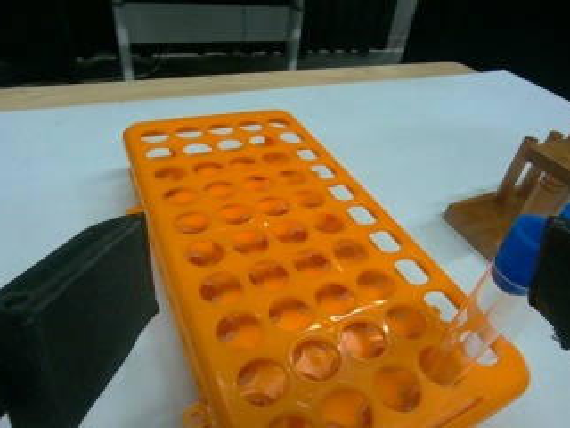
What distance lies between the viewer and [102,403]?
174mm

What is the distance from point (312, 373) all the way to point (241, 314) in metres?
0.037

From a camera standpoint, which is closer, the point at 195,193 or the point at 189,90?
the point at 195,193

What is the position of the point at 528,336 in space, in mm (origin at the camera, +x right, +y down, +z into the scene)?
(146, 74, 224)

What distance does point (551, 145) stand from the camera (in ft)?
0.763

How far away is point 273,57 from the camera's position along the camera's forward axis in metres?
2.293

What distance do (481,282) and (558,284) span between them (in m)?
0.046

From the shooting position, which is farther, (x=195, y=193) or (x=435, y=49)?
(x=435, y=49)

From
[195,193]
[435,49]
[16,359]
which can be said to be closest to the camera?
[16,359]

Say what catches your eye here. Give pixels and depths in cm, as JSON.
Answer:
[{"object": "orange rack", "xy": [268, 234], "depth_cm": 19.7}]

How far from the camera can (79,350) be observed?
0.063 m

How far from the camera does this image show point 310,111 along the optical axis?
1.394 ft

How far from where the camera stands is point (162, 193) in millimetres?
213

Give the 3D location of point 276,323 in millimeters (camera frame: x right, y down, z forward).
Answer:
(-3, 46, 163)

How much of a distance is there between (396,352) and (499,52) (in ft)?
4.291

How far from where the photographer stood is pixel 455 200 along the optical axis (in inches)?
12.76

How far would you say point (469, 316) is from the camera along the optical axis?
0.419 feet

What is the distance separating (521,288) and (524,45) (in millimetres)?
1270
